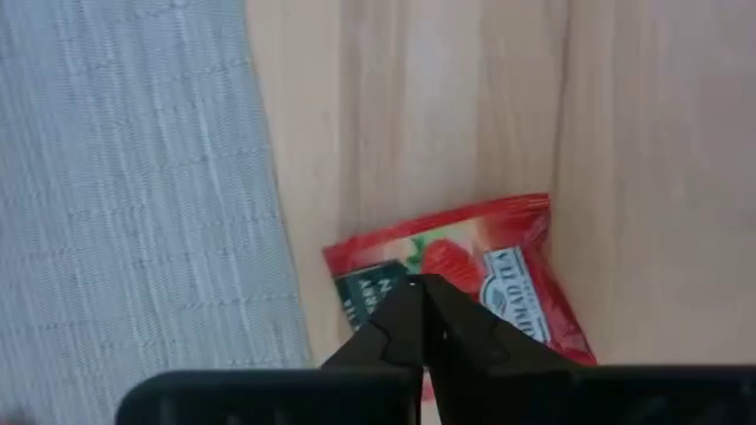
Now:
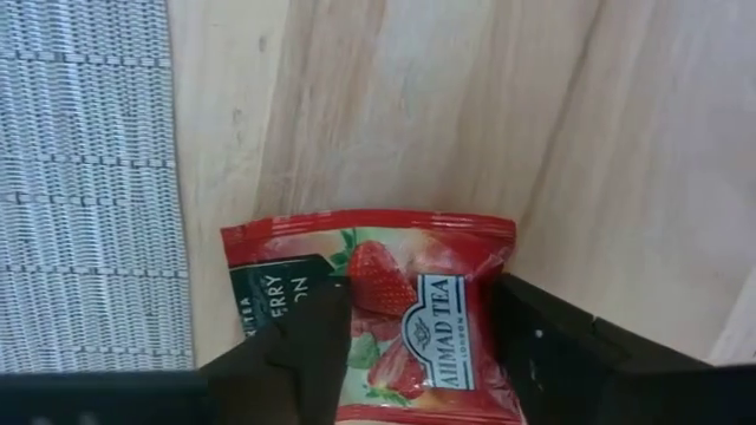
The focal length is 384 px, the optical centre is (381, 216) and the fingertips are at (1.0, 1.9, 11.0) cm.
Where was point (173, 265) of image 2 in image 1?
[287, 284]
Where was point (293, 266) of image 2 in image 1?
[378, 270]
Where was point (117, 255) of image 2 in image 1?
[249, 287]
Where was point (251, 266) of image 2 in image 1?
[348, 274]
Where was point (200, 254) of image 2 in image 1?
[306, 275]
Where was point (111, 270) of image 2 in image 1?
[247, 299]
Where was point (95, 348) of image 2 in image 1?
[241, 361]
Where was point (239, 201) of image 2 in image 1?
[328, 230]
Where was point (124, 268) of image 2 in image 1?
[255, 296]
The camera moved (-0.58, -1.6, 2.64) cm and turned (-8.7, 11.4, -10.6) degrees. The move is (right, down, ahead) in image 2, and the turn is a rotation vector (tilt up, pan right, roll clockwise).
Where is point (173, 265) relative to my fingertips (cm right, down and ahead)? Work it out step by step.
Same point in image 1: (287, 284)
Lens distortion: small
With the camera's turn undone = (287, 284) rotated by (8.7, -11.4, 10.6) degrees = (196, 201)
Parallax in y = 201 - 265 = -64 px
Pixels from centre = 201 - 216 = -15 px
Depth = (focal length × move down - pixels from centre × move ahead) / parallax = (384 × (-1.6) - (-15) × 2.64) / (-64) = (-614.4 - (-39.6)) / (-64) = -574.8 / (-64) = 9.0 cm
Right of the camera = (x - centre x) × depth / focal length = (173 - 381) × 9.0 / 384 = -4.9 cm
Down from the camera = (y - centre y) × depth / focal length = (265 - 216) × 9.0 / 384 = 1.1 cm
Offset = (right, down, depth) - fingertips = (-4.9, 1.1, 9.0) - (1.0, 1.9, 11.0) = (-5.9, -0.8, -2.0) cm
Between the fingers? no
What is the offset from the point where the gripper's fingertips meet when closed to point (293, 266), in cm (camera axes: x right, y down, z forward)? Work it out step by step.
Same point in image 1: (378, 270)
Lens distortion: small
With the camera's turn undone = (378, 270) rotated by (8.7, -11.4, 10.6) degrees = (296, 203)
Parallax in y = 203 - 266 = -63 px
Pixels from centre = 203 - 216 = -13 px
Depth = (focal length × move down - pixels from centre × move ahead) / parallax = (384 × (-1.6) - (-13) × 2.64) / (-63) = (-614.4 - (-34.32)) / (-63) = -580.08 / (-63) = 9.2 cm
Right of the camera = (x - centre x) × depth / focal length = (293 - 381) × 9.2 / 384 = -2.1 cm
Down from the camera = (y - centre y) × depth / focal length = (266 - 216) × 9.2 / 384 = 1.2 cm
Offset = (right, down, depth) - fingertips = (-2.1, 1.2, 9.2) - (1.0, 1.9, 11.0) = (-3.1, -0.7, -1.8) cm
Between the fingers? maybe
